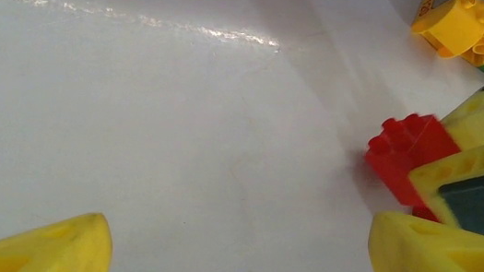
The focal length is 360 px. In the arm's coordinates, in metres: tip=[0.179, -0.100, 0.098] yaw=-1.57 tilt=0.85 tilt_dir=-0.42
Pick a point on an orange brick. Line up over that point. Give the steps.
Orange brick: at (459, 18)
Spot straight below the gripper: (160, 223)
Gap right in the image ~ 0.190 m
Gap up in the image ~ 0.128 m
Image right, in the arm's axes = (cos(yaw), sin(yaw)) = (cos(-1.57), sin(-1.57)) = (0.001, -1.000)
Image up, in the arm's axes = (-sin(yaw), cos(yaw)) = (1.000, 0.001)
Move = gap right * image right + gap up * image up = 0.190 * (0.001, -1.000) + 0.128 * (1.000, 0.001) = (0.128, -0.190) m
Goal = tip + move = (0.179, -0.100) + (0.128, -0.190) = (0.307, -0.290) m
Distance to move = sqrt(0.128**2 + (-0.190)**2) = 0.229 m
Lined up before moving (within 0.02 m)? 0.229 >= 0.02, so no
